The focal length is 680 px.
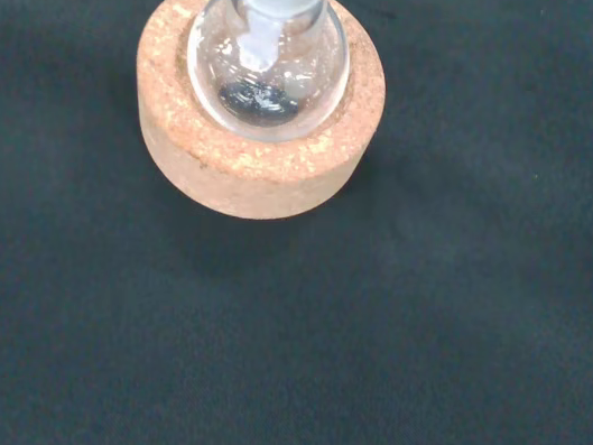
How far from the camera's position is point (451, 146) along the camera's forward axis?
0.254m

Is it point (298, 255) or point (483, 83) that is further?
point (483, 83)

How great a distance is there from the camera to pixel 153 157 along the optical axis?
0.742ft

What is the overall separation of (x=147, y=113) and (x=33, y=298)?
6.4cm

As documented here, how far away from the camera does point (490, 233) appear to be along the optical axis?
0.796ft

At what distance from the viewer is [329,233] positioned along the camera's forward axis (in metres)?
0.230

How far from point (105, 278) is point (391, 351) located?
0.092 m

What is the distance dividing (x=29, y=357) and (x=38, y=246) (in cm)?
3.3

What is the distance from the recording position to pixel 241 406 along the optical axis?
7.97 inches

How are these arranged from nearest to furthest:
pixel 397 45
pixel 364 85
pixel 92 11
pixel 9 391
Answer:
pixel 9 391
pixel 364 85
pixel 92 11
pixel 397 45

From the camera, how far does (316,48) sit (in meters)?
0.200

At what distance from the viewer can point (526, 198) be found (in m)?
0.251

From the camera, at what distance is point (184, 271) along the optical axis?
21.5 cm

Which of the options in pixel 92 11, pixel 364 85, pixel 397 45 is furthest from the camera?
pixel 397 45

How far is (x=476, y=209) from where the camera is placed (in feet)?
0.805

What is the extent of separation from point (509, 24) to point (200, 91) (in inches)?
5.84

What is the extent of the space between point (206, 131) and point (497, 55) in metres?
0.137

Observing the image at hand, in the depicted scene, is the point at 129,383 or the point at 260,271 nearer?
the point at 129,383

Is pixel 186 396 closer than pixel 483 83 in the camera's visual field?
Yes

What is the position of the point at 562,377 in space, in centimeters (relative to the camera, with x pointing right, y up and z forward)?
(8.8, -5.1, 22.6)

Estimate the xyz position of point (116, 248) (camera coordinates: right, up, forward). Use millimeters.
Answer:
(-56, -8, 214)

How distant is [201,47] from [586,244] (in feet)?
0.504

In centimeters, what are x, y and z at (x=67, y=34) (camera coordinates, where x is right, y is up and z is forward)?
(-7.9, 6.5, 24.0)
